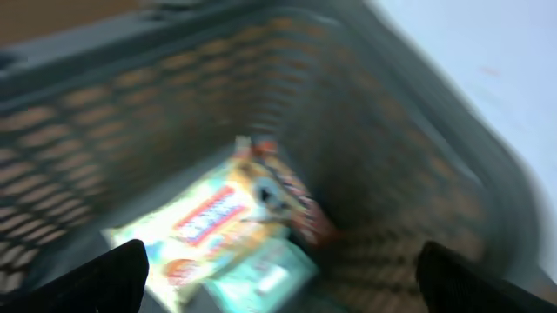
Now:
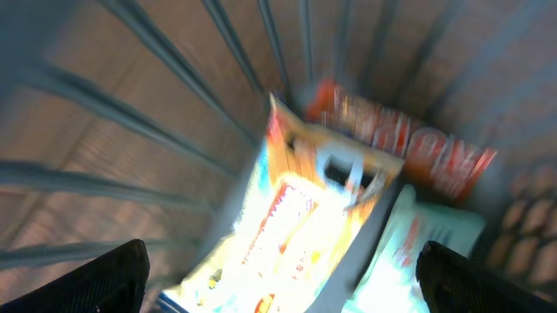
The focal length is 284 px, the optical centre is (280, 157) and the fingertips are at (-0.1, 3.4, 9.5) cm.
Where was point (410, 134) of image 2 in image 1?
[304, 197]
